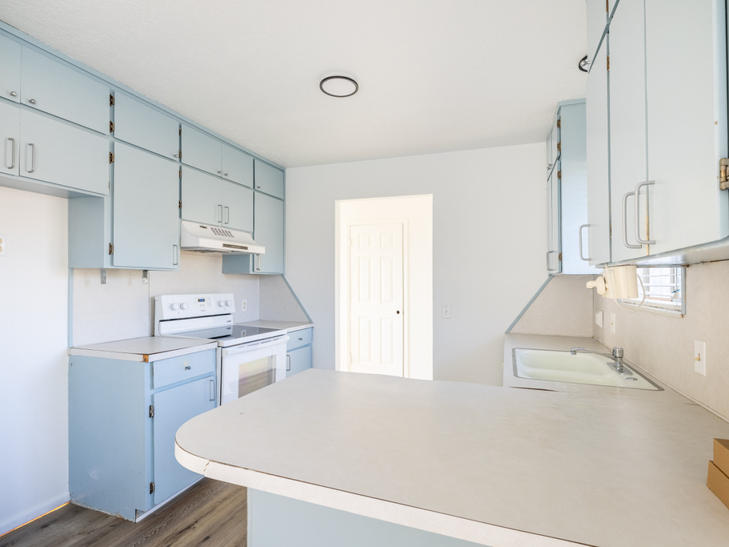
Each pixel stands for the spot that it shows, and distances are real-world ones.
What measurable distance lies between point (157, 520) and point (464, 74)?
9.67 feet

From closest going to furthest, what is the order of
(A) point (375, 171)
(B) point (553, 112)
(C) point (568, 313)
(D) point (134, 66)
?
(D) point (134, 66), (B) point (553, 112), (C) point (568, 313), (A) point (375, 171)

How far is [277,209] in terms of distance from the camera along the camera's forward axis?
371cm

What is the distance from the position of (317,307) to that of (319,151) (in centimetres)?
142

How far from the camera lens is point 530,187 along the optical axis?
3.03 meters

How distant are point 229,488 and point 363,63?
2.66 m

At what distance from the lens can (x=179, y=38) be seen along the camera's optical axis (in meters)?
1.76

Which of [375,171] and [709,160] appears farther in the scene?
[375,171]

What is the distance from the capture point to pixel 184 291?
3088mm

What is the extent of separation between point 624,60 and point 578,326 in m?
2.35

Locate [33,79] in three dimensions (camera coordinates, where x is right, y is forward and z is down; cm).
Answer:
(-155, 181, -91)

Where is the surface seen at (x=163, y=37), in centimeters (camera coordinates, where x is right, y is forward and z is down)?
(-91, 176, -108)

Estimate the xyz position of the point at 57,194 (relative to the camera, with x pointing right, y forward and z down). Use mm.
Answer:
(-1719, 2168, -443)

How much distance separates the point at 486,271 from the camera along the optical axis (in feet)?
10.3

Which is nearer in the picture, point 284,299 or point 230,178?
point 230,178

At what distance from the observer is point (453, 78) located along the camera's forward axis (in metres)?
2.07

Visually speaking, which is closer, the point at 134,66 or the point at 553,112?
the point at 134,66

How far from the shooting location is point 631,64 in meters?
0.93

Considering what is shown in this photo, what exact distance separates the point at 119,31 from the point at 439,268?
256 cm

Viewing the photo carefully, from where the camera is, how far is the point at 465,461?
2.78 ft

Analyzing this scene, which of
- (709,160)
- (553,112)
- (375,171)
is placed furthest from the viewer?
(375,171)

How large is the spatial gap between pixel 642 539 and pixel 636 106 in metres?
0.89

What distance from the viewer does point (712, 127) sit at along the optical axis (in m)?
0.58
